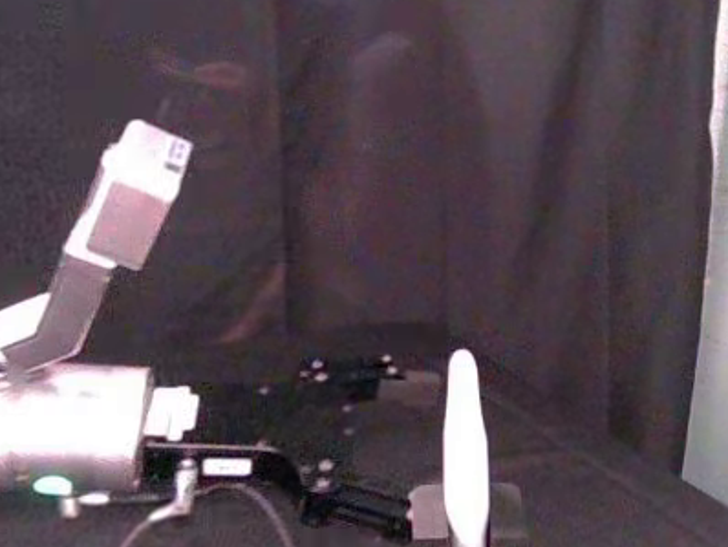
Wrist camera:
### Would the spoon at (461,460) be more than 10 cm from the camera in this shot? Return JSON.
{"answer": true}

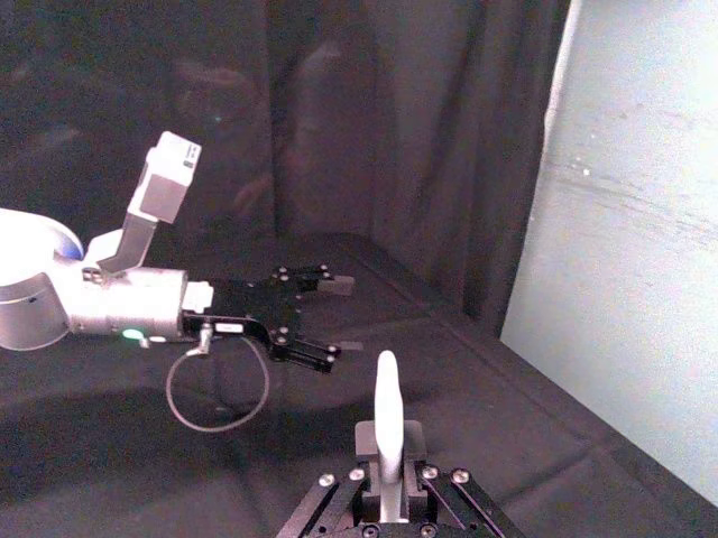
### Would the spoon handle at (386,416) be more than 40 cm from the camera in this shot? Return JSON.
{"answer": false}

